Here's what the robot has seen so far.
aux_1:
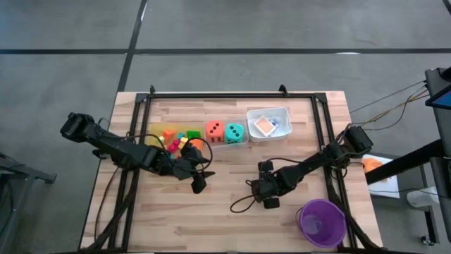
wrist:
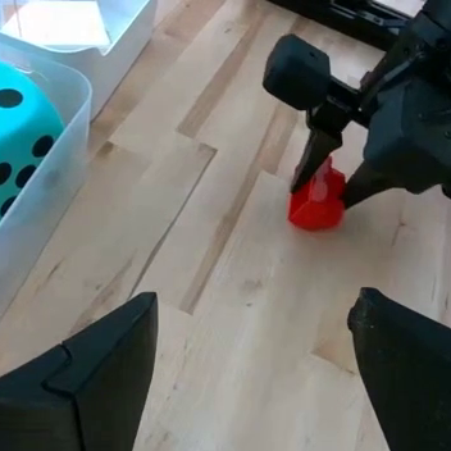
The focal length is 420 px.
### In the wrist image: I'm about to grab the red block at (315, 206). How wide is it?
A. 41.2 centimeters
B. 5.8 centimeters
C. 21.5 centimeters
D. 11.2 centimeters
B. 5.8 centimeters

